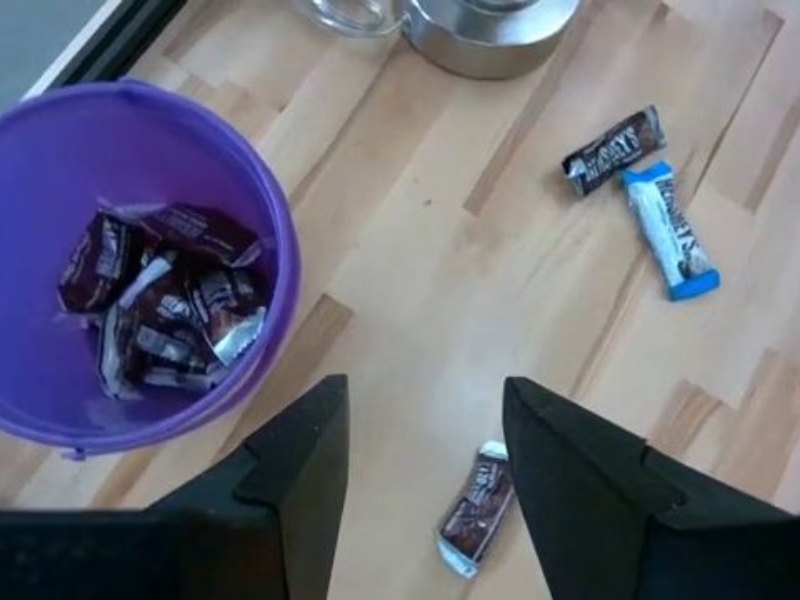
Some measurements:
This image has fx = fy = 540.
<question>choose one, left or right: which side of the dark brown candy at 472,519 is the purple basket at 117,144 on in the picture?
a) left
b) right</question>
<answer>a)</answer>
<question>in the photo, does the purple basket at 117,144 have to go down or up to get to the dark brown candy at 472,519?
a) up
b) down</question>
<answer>b)</answer>
